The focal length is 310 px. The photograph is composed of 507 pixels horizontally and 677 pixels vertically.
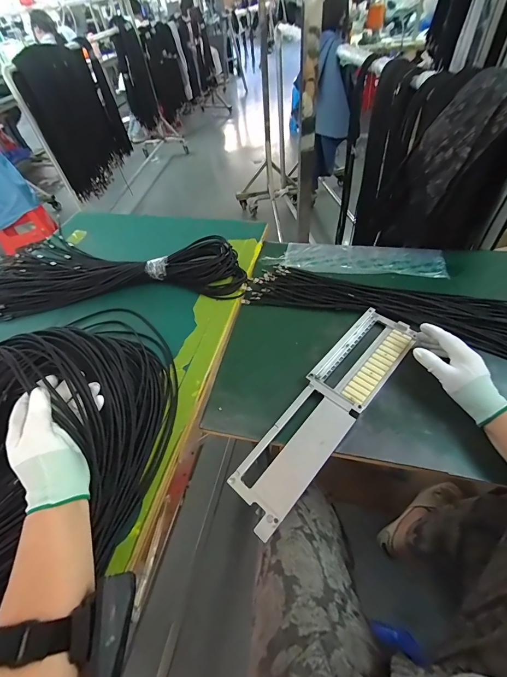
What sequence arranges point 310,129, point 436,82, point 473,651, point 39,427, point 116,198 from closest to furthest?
point 39,427 → point 473,651 → point 436,82 → point 310,129 → point 116,198

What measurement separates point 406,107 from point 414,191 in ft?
1.01

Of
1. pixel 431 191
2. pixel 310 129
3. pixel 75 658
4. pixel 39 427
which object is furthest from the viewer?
pixel 310 129

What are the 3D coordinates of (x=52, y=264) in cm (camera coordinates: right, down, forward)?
(-46.7, -17.1, 71.9)

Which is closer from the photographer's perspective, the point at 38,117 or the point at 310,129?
the point at 310,129

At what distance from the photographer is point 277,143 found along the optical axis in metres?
2.01

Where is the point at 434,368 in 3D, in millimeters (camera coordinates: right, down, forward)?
(267, 45, 457)

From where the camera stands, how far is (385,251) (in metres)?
0.70

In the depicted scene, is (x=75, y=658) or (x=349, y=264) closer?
(x=75, y=658)

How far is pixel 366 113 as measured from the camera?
3.200 ft

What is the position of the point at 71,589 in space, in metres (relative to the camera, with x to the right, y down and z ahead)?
(-0.161, 0.221, 0.273)

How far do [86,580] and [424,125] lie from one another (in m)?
1.09

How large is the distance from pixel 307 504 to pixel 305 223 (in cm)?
81.8

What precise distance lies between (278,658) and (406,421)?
0.36 meters

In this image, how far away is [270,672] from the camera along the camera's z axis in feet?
1.34

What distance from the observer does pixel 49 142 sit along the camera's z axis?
1.87m

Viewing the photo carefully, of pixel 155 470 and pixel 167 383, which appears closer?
pixel 155 470

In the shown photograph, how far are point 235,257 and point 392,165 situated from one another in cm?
60.9

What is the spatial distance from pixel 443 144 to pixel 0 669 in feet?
2.96

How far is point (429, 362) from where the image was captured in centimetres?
46.1

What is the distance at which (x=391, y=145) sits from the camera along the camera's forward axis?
894mm

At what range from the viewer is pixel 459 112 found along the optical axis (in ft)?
1.88

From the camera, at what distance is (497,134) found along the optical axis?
20.19 inches
